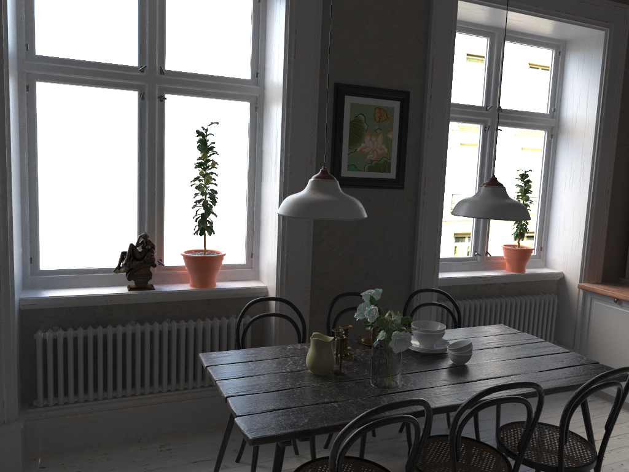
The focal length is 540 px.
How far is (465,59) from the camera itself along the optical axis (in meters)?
8.28

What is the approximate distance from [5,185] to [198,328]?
1.25 metres

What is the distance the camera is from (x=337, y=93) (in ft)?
10.6

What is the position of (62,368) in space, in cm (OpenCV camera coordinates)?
(-148, 71, 292)

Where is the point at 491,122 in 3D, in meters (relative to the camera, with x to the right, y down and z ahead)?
(1.19, -0.87, 4.20)

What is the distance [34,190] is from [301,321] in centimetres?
164

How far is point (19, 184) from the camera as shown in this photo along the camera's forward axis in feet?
9.58

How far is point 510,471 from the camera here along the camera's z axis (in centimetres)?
225

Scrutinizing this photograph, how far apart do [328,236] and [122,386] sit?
4.87 feet

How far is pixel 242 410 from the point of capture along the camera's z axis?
6.76ft

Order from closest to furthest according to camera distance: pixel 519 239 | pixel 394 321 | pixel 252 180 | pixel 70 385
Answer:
pixel 394 321, pixel 70 385, pixel 252 180, pixel 519 239

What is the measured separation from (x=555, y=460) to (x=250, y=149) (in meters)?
2.41

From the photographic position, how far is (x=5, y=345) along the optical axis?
2670 millimetres

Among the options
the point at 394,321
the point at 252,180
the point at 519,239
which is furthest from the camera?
the point at 519,239

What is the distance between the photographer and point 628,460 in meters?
3.26

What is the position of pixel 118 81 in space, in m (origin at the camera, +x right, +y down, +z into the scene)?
(-1.24, -0.88, 3.09)

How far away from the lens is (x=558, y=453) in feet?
7.41

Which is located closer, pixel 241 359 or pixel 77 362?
pixel 241 359

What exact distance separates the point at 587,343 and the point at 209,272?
2.95 metres

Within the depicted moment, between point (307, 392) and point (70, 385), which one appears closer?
point (307, 392)

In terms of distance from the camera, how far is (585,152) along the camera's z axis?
4.24m

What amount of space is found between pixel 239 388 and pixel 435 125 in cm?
213

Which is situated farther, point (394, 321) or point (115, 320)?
point (115, 320)
